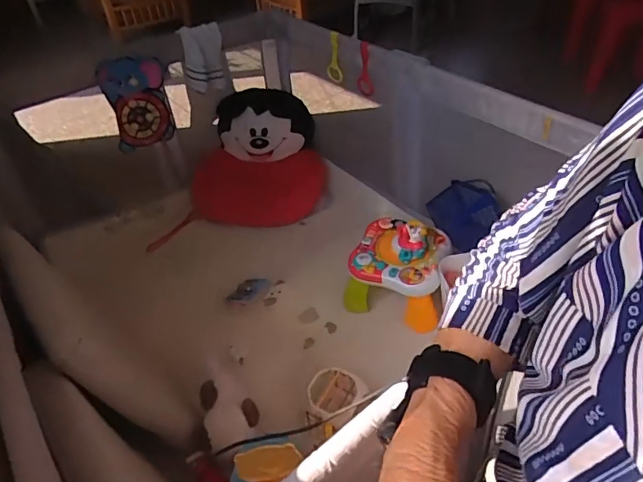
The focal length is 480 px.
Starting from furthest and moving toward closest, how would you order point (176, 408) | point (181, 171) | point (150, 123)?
point (181, 171) > point (150, 123) > point (176, 408)

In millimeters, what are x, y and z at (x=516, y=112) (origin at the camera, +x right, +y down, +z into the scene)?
(461, -304, 1086)

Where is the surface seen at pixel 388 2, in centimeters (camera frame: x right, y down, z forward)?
(29.2, -104.1, 199.2)

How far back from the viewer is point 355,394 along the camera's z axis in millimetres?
1250

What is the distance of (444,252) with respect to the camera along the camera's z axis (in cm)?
140.6

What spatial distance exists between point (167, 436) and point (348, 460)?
71.4 cm

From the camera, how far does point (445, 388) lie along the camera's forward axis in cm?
30.9

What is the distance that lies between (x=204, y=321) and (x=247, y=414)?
32.7 cm

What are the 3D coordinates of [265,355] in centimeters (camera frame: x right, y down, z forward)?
(-16.0, 33.1, 142.9)

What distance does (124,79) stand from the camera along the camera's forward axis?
5.145 ft

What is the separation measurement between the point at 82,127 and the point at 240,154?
1050 mm

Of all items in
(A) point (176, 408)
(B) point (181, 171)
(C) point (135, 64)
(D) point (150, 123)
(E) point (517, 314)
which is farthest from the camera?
(B) point (181, 171)

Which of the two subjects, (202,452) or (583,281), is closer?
(583,281)

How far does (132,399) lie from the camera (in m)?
1.097

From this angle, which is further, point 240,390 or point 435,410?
point 240,390

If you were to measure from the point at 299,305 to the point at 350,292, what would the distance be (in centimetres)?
17.2

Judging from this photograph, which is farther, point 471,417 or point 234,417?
point 234,417

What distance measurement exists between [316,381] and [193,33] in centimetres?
118.9

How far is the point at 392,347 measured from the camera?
1.470 metres

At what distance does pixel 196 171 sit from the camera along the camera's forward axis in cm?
214.7

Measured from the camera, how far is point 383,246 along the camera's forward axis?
1428mm

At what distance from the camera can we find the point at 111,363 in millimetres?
1086

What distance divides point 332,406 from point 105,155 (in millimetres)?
1454
